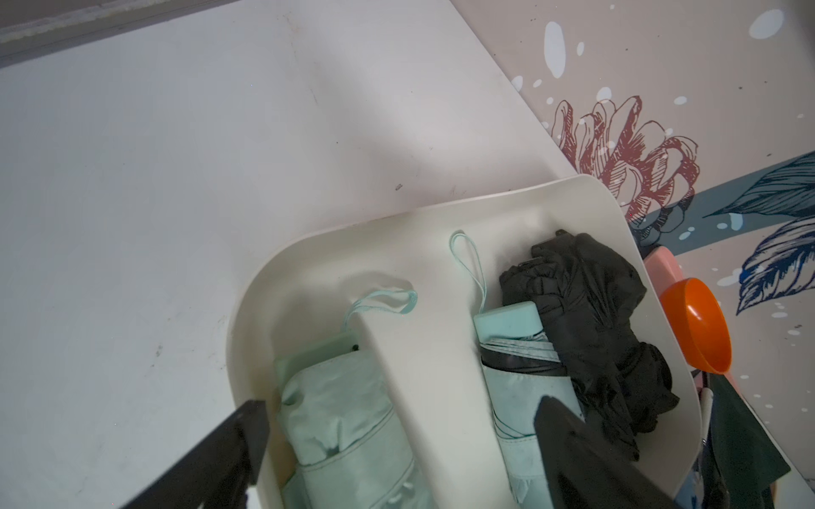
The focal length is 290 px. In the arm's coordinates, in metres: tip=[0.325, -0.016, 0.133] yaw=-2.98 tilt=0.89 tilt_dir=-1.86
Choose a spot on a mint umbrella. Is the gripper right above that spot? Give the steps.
Mint umbrella: pixel (343, 423)
Where the gripper would land: (340, 386)
Gap right in the image ≈ 0.002 m
Gap up in the image ≈ -0.017 m
Image right, in the arm's axes = (cos(yaw), sin(yaw)) = (cos(-2.98), sin(-2.98)) = (-0.987, -0.161)
Image up, in the arm's axes = (-sin(yaw), cos(yaw)) = (0.161, -0.987)
Move = gap right * image right + gap up * image up = 0.002 * (-0.987, -0.161) + (-0.017) * (0.161, -0.987) = (-0.005, 0.016) m
Goal = tip + move = (0.325, -0.016) + (-0.005, 0.016) = (0.320, 0.000) m
Length of the move = sqrt((-0.005)^2 + 0.016^2) = 0.017 m
Lined up (within 0.02 m)? 0.017 < 0.02, so yes
